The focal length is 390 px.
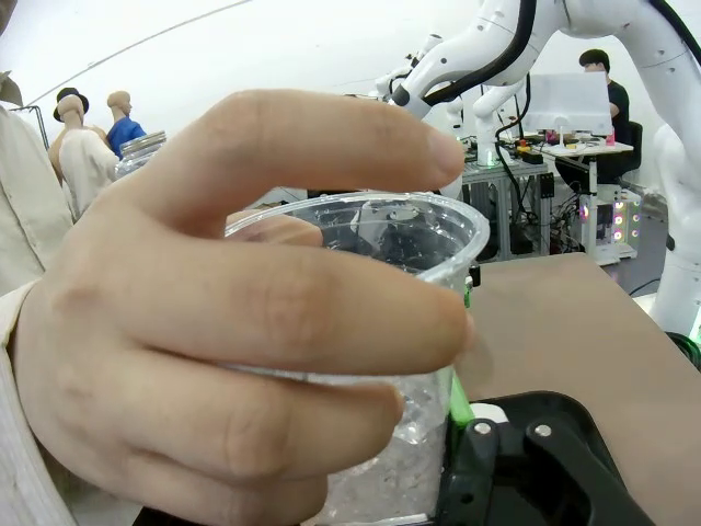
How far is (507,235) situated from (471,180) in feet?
1.466

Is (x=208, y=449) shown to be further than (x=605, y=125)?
No

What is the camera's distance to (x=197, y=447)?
6.7 cm

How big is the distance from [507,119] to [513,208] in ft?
1.974

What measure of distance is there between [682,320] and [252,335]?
801mm

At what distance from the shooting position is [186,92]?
10.985 ft

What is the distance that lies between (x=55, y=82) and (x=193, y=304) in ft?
15.919

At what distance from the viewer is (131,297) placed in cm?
7.0

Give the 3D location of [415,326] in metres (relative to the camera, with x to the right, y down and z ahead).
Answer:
(0.011, 0.008, 0.077)

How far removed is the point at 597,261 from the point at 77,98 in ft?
11.343

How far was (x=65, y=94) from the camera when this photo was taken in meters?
1.529

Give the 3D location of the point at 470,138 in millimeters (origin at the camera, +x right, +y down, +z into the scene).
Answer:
(815, -1084, 2722)

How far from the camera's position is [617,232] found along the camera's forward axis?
2.463 meters

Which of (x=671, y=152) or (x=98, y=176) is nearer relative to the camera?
(x=671, y=152)

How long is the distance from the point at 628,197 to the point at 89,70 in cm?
506.7

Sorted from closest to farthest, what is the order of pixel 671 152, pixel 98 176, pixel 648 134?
pixel 671 152 < pixel 98 176 < pixel 648 134

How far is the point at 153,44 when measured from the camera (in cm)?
305.2

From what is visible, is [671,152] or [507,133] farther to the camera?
[507,133]

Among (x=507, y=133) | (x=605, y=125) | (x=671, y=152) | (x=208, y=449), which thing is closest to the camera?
(x=208, y=449)

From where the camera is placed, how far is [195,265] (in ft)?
0.230

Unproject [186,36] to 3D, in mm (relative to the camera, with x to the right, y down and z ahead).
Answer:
(-1708, -2434, 3085)

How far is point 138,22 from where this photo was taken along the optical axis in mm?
2882

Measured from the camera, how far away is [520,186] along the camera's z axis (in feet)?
7.256
